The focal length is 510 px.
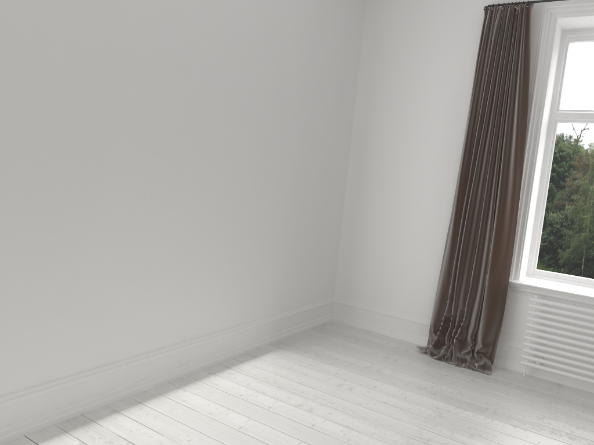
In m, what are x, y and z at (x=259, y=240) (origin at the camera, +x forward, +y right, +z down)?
(3.67, -0.27, 0.13)

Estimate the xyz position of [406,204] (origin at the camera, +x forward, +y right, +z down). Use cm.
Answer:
(433, 93, -15)

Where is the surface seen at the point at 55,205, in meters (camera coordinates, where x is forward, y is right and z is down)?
(2.35, -1.10, -0.08)

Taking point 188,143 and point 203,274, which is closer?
point 188,143

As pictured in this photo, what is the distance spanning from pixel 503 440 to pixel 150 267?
7.02 ft

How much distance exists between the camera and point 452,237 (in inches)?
158

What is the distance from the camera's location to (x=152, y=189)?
2.80 meters

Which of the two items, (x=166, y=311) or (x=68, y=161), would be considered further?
(x=166, y=311)

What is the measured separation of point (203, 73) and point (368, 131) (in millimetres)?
1917

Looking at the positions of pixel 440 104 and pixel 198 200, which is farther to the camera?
pixel 440 104

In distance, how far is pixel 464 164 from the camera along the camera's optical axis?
13.0 feet

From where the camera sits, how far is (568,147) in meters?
3.97

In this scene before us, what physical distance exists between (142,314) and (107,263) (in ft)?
1.34

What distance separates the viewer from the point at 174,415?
2.68 meters

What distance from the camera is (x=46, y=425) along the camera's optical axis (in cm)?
244

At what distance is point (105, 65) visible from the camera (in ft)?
8.08

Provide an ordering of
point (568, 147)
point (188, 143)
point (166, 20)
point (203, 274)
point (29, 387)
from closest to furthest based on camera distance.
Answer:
point (29, 387)
point (166, 20)
point (188, 143)
point (203, 274)
point (568, 147)

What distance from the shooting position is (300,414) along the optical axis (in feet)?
9.28

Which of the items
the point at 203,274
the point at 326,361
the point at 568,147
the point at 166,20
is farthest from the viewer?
the point at 568,147

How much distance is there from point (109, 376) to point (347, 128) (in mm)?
2820

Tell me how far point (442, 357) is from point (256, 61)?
257cm

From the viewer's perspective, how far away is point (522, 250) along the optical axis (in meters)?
3.87

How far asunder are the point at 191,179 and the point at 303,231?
4.40ft
